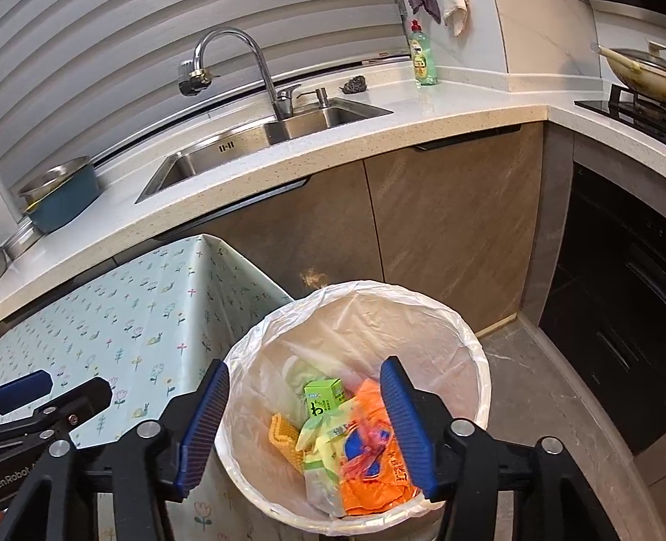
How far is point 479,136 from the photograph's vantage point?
58.9cm

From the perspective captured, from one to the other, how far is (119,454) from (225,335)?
1.145ft

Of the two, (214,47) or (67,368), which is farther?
(214,47)

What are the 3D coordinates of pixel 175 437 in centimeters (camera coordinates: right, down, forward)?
(-4.1, 4.4, 7.0)

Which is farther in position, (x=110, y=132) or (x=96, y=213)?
(x=110, y=132)

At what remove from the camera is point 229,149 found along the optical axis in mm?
917

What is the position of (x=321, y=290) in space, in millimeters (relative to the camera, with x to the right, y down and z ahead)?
(-13, 22, 351)

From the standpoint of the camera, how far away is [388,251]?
2.283 ft

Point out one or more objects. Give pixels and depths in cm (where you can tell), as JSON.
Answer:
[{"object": "round trash bin", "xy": [475, 353], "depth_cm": 25.2}, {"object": "orange plastic bag", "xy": [373, 478]}, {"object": "green carton", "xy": [324, 397], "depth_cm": 37.3}]

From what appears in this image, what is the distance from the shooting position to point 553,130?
0.598 meters

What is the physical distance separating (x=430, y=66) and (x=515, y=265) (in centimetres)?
65.7

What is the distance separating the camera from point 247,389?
309mm

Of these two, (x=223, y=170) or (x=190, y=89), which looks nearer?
(x=223, y=170)

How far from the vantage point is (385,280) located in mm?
742

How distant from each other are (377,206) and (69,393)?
0.588 metres

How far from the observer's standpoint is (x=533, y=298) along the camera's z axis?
3.041 feet

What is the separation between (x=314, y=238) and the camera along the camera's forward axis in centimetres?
62.5

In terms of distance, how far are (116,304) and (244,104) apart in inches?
31.41
